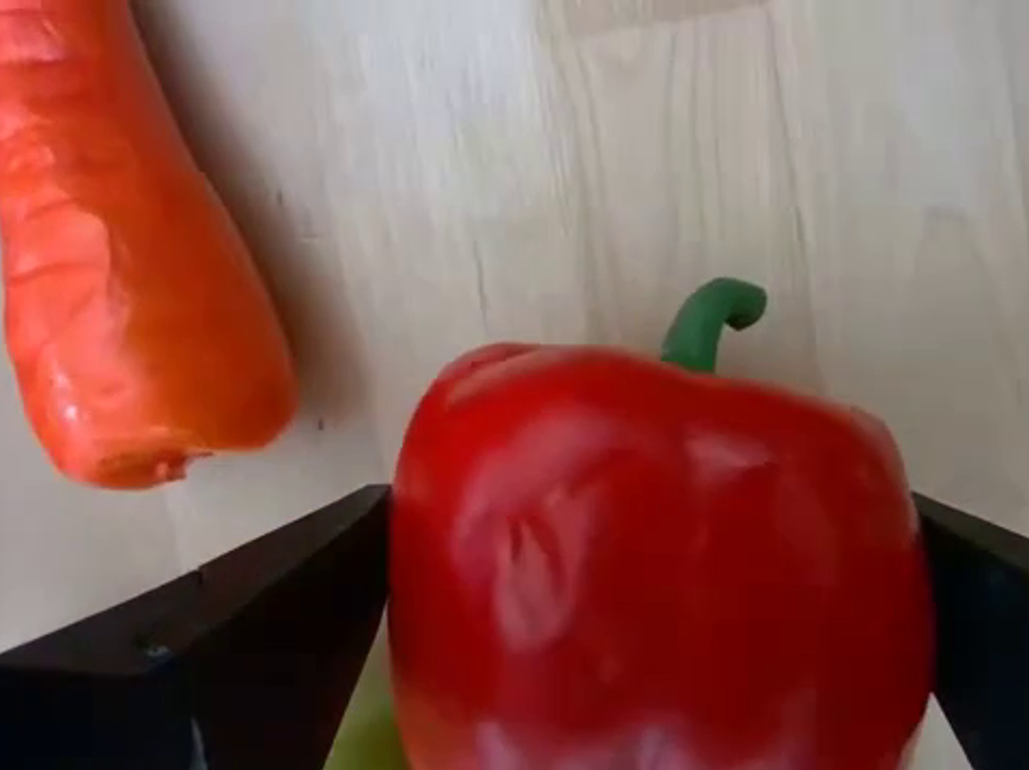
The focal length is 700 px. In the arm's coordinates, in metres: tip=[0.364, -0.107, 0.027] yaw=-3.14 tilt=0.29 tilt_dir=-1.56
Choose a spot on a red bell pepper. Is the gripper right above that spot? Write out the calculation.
Red bell pepper: at (659, 564)
Where the gripper would land: (645, 515)
Offset right in the picture ≈ -0.001 m
Offset up in the picture ≈ 0.004 m
Picture right, in the arm's axes = (cos(yaw), sin(yaw)) = (cos(-3.14), sin(-3.14)) = (-1.000, -0.002)
Picture up, in the arm's axes = (-sin(yaw), cos(yaw)) = (0.002, -1.000)
Move = offset right × picture right + offset up × picture up = -0.001 × (-1.000, -0.002) + 0.004 × (0.002, -1.000) = (0.001, -0.004) m
Target = tip + move = (0.364, -0.107) + (0.001, -0.004) = (0.365, -0.111) m
Length of the move = √(0.001² + (-0.004)²) = 0.004 m
Lined up (within 0.02 m)? 0.004 < 0.02, so yes
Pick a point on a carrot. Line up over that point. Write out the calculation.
Carrot: at (113, 248)
Where the gripper would land: (645, 515)
Offset right in the picture ≈ -0.084 m
Offset up in the picture ≈ 0.042 m
Picture right, in the arm's axes = (cos(yaw), sin(yaw)) = (cos(-3.14), sin(-3.14)) = (-1.000, -0.002)
Picture up, in the arm's axes = (-sin(yaw), cos(yaw)) = (0.002, -1.000)
Move = offset right × picture right + offset up × picture up = -0.084 × (-1.000, -0.002) + 0.042 × (0.002, -1.000) = (0.084, -0.042) m
Target = tip + move = (0.364, -0.107) + (0.084, -0.042) = (0.448, -0.149) m
Length of the move = √(0.084² + (-0.042)²) = 0.094 m
Already lined up (within 0.02 m)? 0.094 ≥ 0.02, so no
